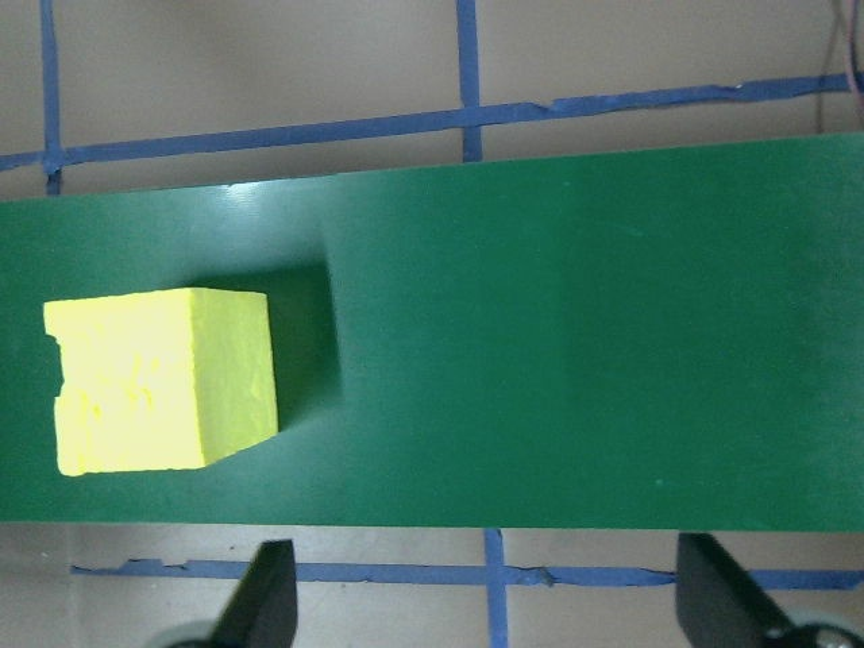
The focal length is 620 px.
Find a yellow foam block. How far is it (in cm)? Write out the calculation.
Position in the image: (169, 388)
Endpoints: (154, 291), (170, 467)
Span in pixels = √((170 − 154)² + (467 − 291)²) = 177 px
True span ≈ 6.2 cm
Depth = focal length × true span / span in pixels = 620 × 6.2 / 177 = 21.7 cm
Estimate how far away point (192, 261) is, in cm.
26.8
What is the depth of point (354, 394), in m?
0.258
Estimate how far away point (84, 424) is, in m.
0.223
